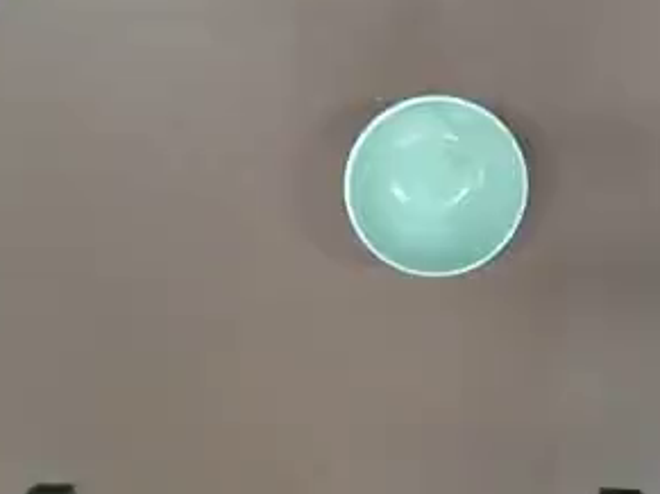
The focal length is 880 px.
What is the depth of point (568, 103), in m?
0.620
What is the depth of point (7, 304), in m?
0.648
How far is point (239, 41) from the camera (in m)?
0.612
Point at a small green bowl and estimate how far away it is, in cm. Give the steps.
Location: (434, 166)
Opposite edges: (345, 185), (527, 185)
Size in the image = 527 − 345 = 182 px
Real size ≈ 12.3 cm
Depth = focal length × real size / size in the image = 880 × 12.3 / 182 = 59.5 cm
